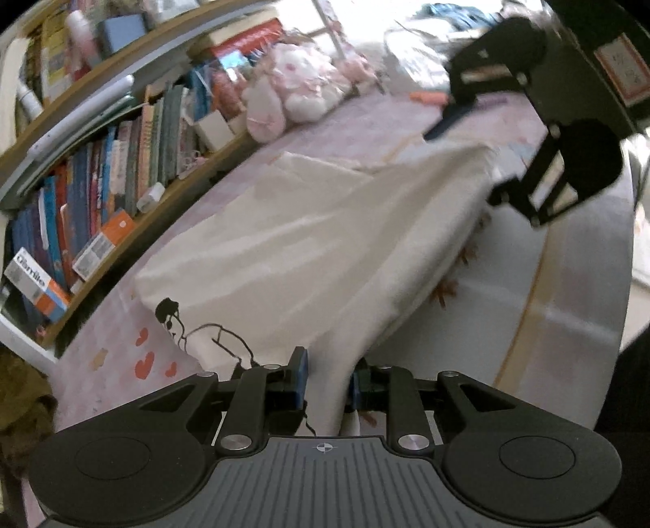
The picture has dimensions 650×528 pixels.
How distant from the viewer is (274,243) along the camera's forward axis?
0.264 m

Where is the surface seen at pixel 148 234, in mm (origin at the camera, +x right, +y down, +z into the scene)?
(-328, -84, 493)

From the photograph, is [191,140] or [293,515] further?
[191,140]

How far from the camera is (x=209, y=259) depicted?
282 mm

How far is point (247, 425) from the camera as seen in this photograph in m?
0.064

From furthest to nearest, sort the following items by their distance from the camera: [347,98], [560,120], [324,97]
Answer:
[347,98], [324,97], [560,120]

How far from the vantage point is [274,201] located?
0.315 m

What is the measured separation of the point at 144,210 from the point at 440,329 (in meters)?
0.531

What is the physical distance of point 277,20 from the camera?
1.767ft

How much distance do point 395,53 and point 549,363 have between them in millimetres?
566

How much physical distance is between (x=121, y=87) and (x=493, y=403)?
57.3 centimetres

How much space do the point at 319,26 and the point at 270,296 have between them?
705mm

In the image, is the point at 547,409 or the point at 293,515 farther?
the point at 547,409

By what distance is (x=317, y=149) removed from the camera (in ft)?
1.421

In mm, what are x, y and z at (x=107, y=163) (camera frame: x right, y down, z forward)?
(-405, -217, 426)

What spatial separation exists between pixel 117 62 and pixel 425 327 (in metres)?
0.590

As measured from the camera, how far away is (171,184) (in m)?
0.525

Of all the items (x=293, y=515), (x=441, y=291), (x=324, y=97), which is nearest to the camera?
(x=293, y=515)

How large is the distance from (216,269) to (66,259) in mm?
422

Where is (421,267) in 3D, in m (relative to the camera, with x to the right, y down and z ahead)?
(0.050, -0.006, 0.153)

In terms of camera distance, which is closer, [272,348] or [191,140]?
[272,348]

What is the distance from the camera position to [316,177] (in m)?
0.301

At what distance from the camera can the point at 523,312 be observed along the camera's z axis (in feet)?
0.524
